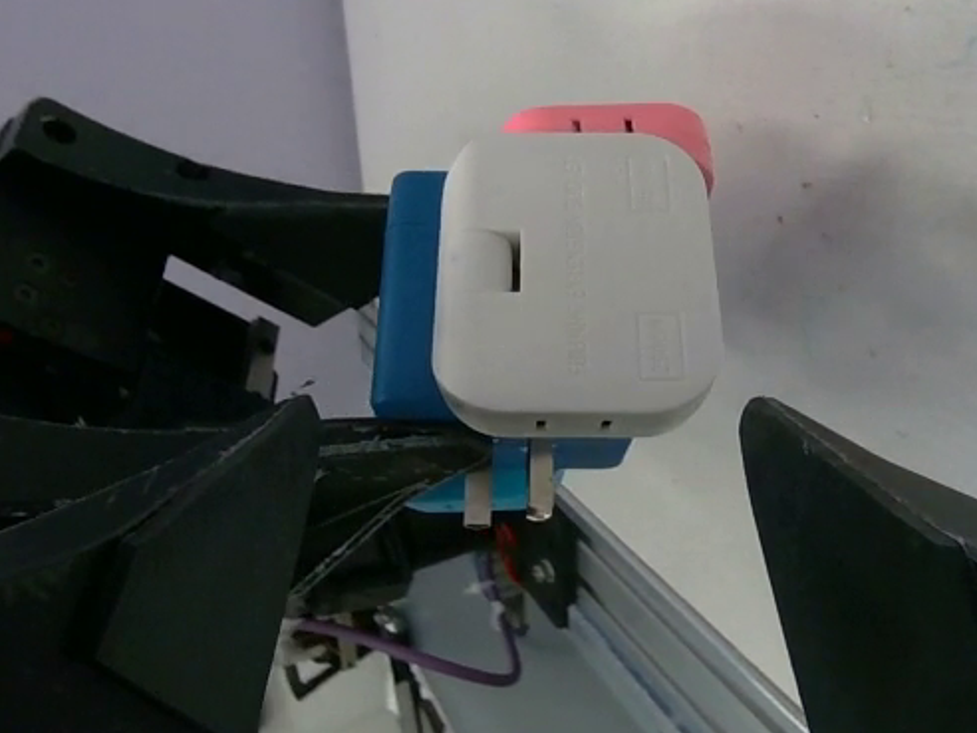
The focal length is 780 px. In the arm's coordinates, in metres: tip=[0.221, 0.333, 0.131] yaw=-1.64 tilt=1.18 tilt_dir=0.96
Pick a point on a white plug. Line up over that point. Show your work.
White plug: pixel (580, 330)
Spot straight below the gripper: (569, 408)
Offset right in the image ≈ -0.001 m
Offset up in the image ≈ 0.015 m
Image right, in the arm's axes = (cos(yaw), sin(yaw)) = (cos(-1.64), sin(-1.64)) = (-0.069, -0.998)
Image up, in the arm's axes = (-sin(yaw), cos(yaw)) = (0.998, -0.069)
Move = offset right × image right + offset up × image up = -0.001 × (-0.069, -0.998) + 0.015 × (0.998, -0.069) = (0.015, 0.000) m
Target = tip + move = (0.221, 0.333) + (0.015, 0.000) = (0.236, 0.333) m
Length of the move = √(0.015² + 0.000²) = 0.015 m
Already lined up (within 0.02 m)? 0.015 < 0.02, so yes
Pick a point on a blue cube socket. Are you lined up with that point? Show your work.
Blue cube socket: pixel (404, 390)
Spot straight below the gripper: (569, 408)
Offset right in the image ≈ -0.025 m
Offset up in the image ≈ -0.002 m
Image right, in the arm's axes = (cos(yaw), sin(yaw)) = (cos(-1.64), sin(-1.64)) = (-0.069, -0.998)
Image up, in the arm's axes = (-sin(yaw), cos(yaw)) = (0.998, -0.069)
Move = offset right × image right + offset up × image up = -0.025 × (-0.069, -0.998) + (-0.002) × (0.998, -0.069) = (0.000, 0.025) m
Target = tip + move = (0.221, 0.333) + (0.000, 0.025) = (0.221, 0.358) m
Length of the move = √(0.000² + 0.025²) = 0.025 m
Lined up (within 0.02 m)? 0.025 ≥ 0.02, so no
